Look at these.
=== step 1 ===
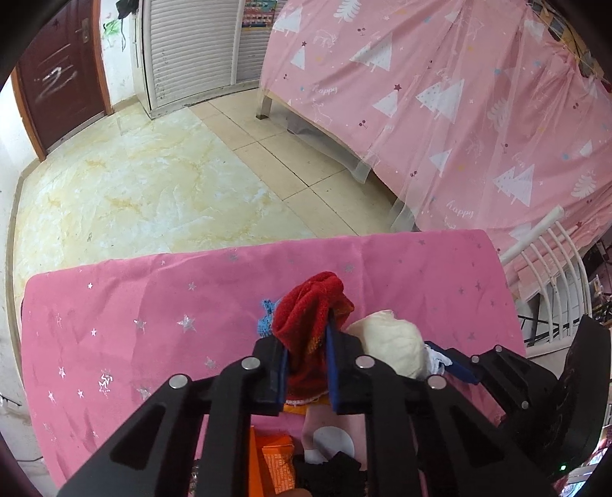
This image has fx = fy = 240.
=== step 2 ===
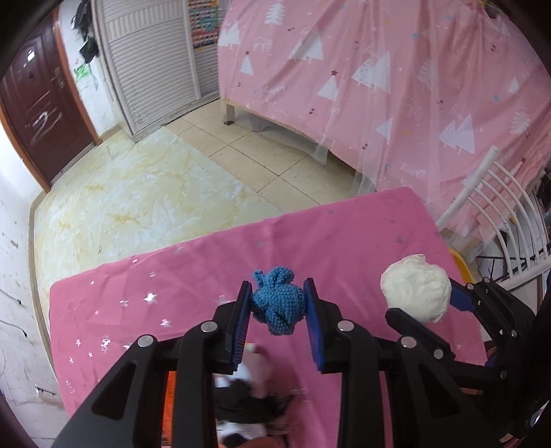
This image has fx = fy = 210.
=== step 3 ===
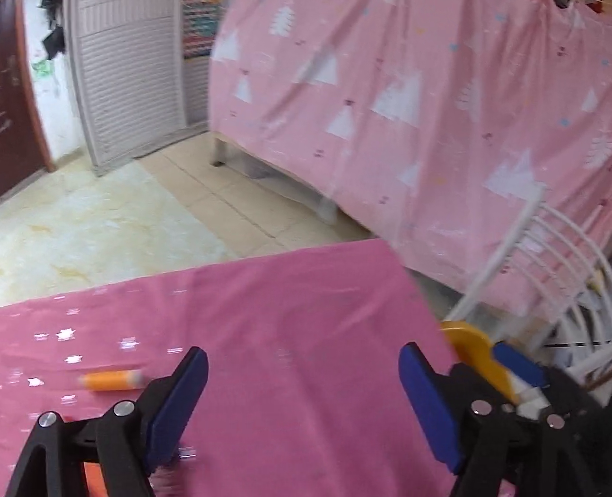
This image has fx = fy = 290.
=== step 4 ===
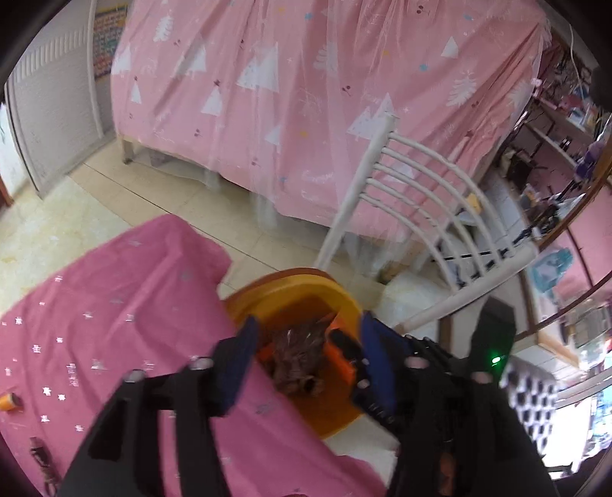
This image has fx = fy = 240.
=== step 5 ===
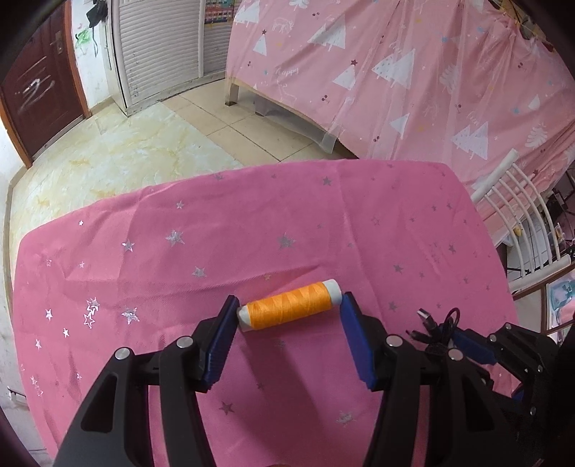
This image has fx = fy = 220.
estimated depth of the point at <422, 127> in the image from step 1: 33 inches.
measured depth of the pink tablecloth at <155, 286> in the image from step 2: 8 inches.
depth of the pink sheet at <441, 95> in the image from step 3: 32 inches.
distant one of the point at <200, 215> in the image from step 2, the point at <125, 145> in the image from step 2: The point at <125, 145> in the image from step 2.
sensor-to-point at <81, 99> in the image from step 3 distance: 48 inches.
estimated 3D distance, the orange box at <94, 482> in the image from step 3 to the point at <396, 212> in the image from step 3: 44 inches.
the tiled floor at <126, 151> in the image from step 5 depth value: 43 inches.
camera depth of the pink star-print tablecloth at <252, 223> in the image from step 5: 6 inches.
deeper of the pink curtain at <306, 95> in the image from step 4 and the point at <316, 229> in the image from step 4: The point at <316, 229> in the image from step 4.
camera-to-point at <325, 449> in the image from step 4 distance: 6 inches.
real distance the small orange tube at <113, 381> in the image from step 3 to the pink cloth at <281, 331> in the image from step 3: 6 inches.
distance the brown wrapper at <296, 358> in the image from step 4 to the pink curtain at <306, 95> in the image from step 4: 34 inches.
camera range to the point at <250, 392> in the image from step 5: 4 inches.
